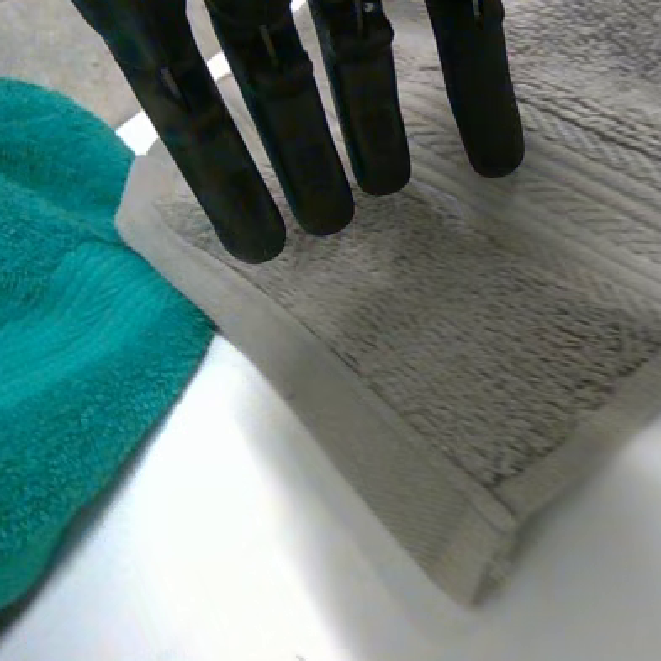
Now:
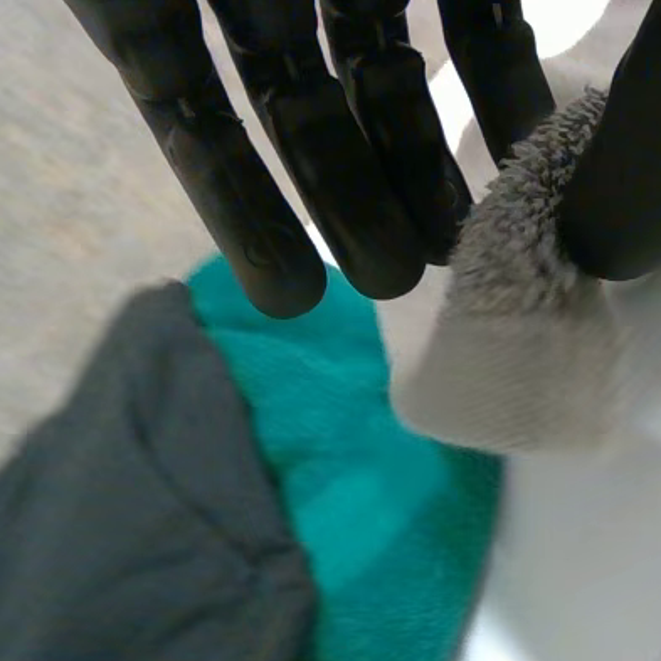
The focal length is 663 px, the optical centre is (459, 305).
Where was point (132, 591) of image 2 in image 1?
out of view
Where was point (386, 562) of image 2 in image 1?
[29, 405]
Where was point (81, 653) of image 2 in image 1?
out of view
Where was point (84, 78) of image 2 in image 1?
out of view
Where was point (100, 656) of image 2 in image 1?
out of view
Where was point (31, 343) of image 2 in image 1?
out of view
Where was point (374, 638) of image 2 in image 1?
out of view
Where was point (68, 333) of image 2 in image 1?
out of view
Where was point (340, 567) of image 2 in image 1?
out of view
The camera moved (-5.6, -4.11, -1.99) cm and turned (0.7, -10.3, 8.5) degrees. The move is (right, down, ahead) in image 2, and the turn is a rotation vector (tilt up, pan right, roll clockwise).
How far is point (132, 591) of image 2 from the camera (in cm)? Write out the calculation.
Match in image 1: out of view, so can't triangulate
Depth by eye: about 21.5 cm
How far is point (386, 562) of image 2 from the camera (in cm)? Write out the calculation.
Match in image 1: (29, 405)
Lens distortion: small
Without the rotation = (29, 405) rotated by (-0.7, 10.3, -8.5) degrees = (199, 453)
Parallax in x = 199 - 386 = -187 px
Pixels from centre = 199 - 459 = -260 px
Depth = (focal length * move right - pixels from centre * move ahead) / parallax = (663 * (-5.6) - (-260) * (-1.99)) / (-187) = (-3712.8 - 517.4) / (-187) = -4230.2 / (-187) = 22.6 cm
